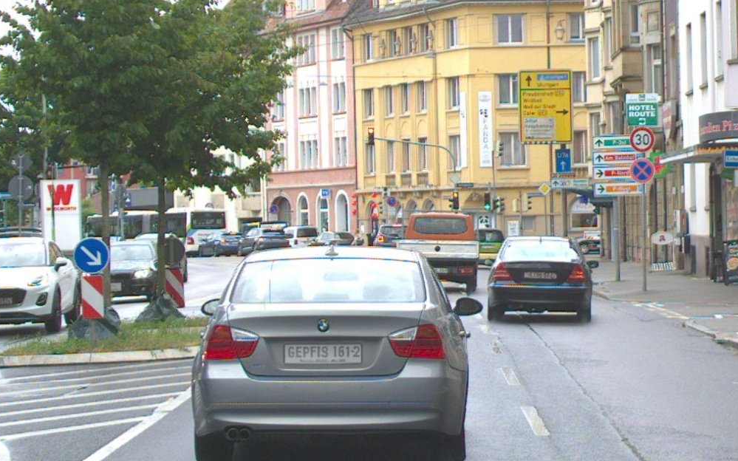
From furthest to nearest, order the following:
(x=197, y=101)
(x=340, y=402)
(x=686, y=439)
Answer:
(x=197, y=101) > (x=686, y=439) > (x=340, y=402)

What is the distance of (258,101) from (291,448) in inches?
835

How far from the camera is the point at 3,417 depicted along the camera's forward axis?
21944 mm

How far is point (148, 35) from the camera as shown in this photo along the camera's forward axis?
100 feet

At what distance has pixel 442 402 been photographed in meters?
15.0

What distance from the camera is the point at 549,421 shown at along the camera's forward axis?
19.9m

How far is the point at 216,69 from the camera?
104ft

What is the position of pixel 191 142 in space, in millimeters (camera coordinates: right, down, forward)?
(-2548, -1268, 36548)

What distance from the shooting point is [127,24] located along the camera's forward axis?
30405 millimetres

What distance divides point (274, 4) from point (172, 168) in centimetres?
276

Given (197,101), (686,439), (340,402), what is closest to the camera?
(340,402)

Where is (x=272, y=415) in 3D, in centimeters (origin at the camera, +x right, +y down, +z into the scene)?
(-57, 109, 1499)

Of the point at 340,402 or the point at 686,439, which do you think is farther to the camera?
the point at 686,439

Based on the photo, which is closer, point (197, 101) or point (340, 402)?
point (340, 402)

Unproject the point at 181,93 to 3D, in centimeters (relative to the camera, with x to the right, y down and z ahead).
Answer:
(-233, -169, 3147)

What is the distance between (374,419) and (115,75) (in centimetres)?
1612

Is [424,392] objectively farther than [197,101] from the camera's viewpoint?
No

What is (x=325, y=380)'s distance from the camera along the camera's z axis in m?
15.1

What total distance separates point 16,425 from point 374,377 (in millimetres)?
6486

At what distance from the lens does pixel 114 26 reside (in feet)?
99.6

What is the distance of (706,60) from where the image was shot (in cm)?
7311

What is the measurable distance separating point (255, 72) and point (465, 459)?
21.6 metres

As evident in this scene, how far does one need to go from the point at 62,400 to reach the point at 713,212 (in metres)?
50.6
